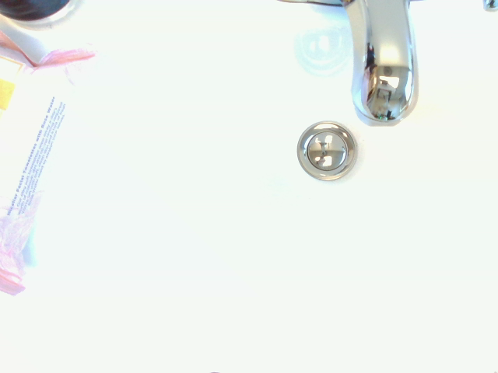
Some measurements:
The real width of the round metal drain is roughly 2.2 inches.
